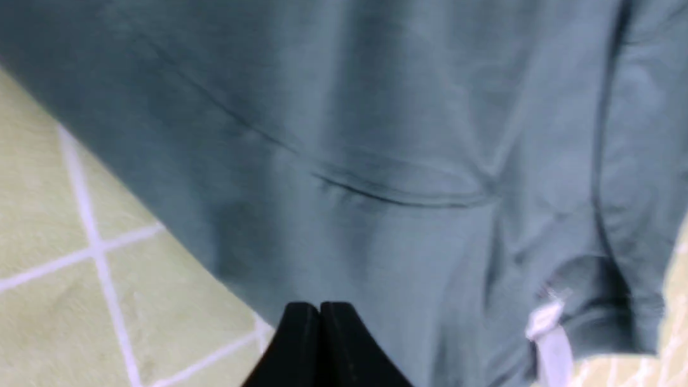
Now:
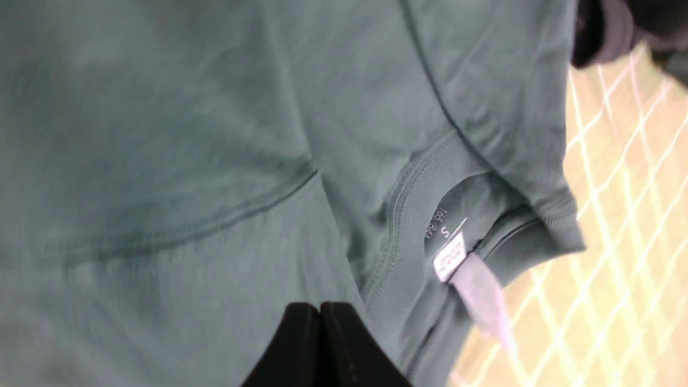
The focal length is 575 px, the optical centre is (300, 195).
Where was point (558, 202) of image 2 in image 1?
[653, 302]
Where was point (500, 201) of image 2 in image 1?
[597, 289]
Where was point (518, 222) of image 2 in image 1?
[603, 313]
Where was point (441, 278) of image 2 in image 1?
[528, 335]
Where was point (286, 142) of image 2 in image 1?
[488, 159]
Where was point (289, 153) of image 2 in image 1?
[484, 169]
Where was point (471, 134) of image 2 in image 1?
[607, 217]
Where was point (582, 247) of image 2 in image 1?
[653, 351]
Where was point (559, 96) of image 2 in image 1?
[681, 214]
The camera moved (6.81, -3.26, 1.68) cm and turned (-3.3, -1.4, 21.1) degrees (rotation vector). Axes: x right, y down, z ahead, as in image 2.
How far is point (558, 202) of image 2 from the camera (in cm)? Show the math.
In image 1: (653, 302)
Lens distortion: small
Without the rotation = (653, 302) rotated by (3.3, 1.4, -21.1) degrees = (681, 132)
Disparity in x = 681 - 558 = 123 px
Pixels from centre = 681 - 300 = 381 px
Depth = (focal length * move right - pixels from centre * move ahead) / disparity = (575 * 6.81 - 381 * 1.68) / 123 = (3915.75 - 640.08) / 123 = 3275.67 / 123 = 26.6 cm
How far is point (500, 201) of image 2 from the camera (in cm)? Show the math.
In image 1: (597, 289)
Lens distortion: small
Without the rotation = (597, 289) rotated by (3.3, 1.4, -21.1) degrees = (622, 140)
Disparity in x = 622 - 500 = 122 px
Pixels from centre = 622 - 300 = 322 px
Depth = (focal length * move right - pixels from centre * move ahead) / disparity = (575 * 6.81 - 322 * 1.68) / 122 = (3915.75 - 540.96) / 122 = 3374.79 / 122 = 27.7 cm
